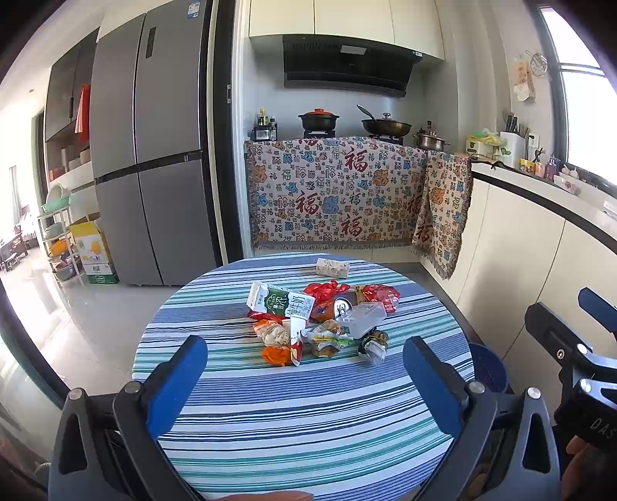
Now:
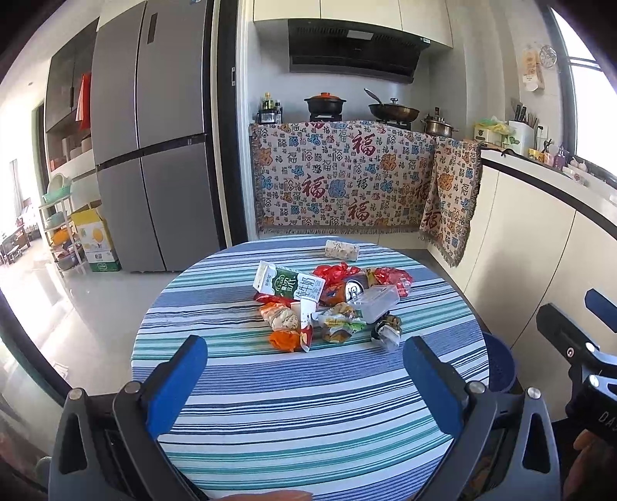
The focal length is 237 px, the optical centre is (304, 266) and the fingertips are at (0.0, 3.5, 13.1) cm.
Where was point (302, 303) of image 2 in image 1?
[292, 320]
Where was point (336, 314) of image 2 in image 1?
[324, 331]
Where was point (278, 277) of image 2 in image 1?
[270, 296]
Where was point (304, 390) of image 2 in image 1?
[295, 401]
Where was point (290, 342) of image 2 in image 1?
[281, 357]
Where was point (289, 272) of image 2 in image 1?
[280, 291]
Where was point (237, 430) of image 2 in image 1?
[232, 437]
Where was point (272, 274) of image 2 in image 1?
[264, 294]
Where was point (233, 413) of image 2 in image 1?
[228, 422]
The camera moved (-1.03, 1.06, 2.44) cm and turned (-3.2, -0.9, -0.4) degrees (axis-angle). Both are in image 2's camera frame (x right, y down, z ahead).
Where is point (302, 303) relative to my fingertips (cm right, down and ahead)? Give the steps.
Same point in image 1: (292, 320)
Lens distortion: small
Without the rotation = (292, 320) rotated by (3.2, 0.9, 0.4) degrees = (296, 306)
Shift in x = 296 - 302 = -6 px, too small to triangulate
Estimated depth ≈ 33.3 cm
Right of the camera = (x - centre x) · depth / focal length = (302 - 304) · 33.3 / 237 = -0.3 cm
Down from the camera = (y - centre y) · depth / focal length = (303 - 266) · 33.3 / 237 = 5.2 cm
From the fingertips = (right, down, depth) - fingertips = (-0.3, 5.2, 33.3) - (0.0, 3.5, 13.1) = (-0.3, 1.7, 20.2) cm
Between the fingers? no
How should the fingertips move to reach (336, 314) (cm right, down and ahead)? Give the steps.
Same point in image 1: (324, 331)
Lens distortion: small
Without the rotation = (324, 331) rotated by (3.2, 0.9, 0.4) degrees = (327, 317)
Shift in x = 327 - 336 = -9 px, too small to triangulate
Estimated depth ≈ 33.7 cm
Right of the camera ≈ 4.6 cm
Down from the camera ≈ 7.0 cm
From the fingertips = (right, down, depth) - fingertips = (4.6, 7.0, 33.7) - (0.0, 3.5, 13.1) = (4.6, 3.5, 20.6) cm
Between the fingers? no
